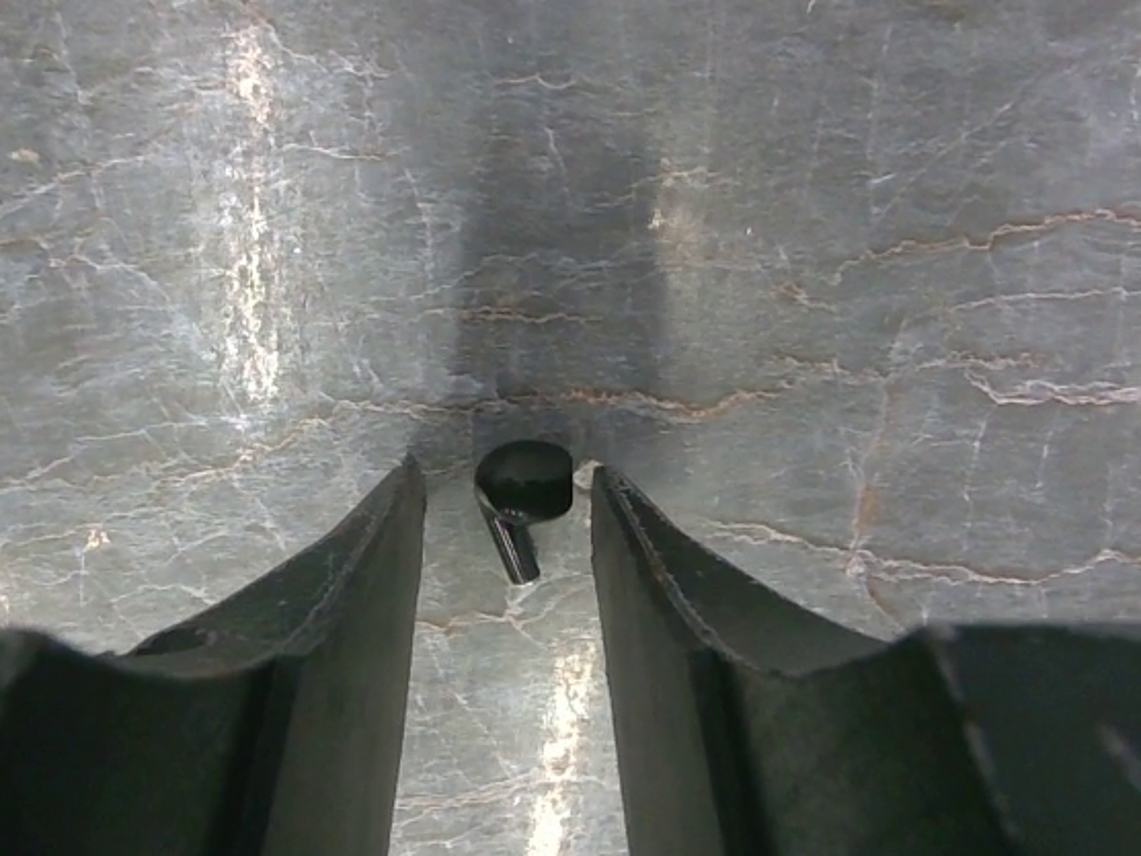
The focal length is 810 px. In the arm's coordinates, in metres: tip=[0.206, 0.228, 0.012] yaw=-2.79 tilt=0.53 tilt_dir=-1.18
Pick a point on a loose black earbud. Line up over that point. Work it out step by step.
Loose black earbud: pixel (524, 479)
Spot straight below the gripper: (507, 485)
Gap right in the picture ≈ 0.003 m
Gap up in the picture ≈ 0.005 m
Picture right, in the arm's axes = (cos(yaw), sin(yaw)) = (cos(-2.79), sin(-2.79)) = (-0.939, -0.344)
Picture up, in the arm's axes = (-sin(yaw), cos(yaw)) = (0.344, -0.939)
Move = gap right * picture right + gap up * picture up = 0.003 * (-0.939, -0.344) + 0.005 * (0.344, -0.939) = (-0.001, -0.006) m
Goal = tip + move = (0.206, 0.228) + (-0.001, -0.006) = (0.205, 0.222) m
Length of the move = sqrt((-0.001)^2 + (-0.006)^2) = 0.006 m
Lined up before the move (within 0.02 m)? 0.006 < 0.02, so yes
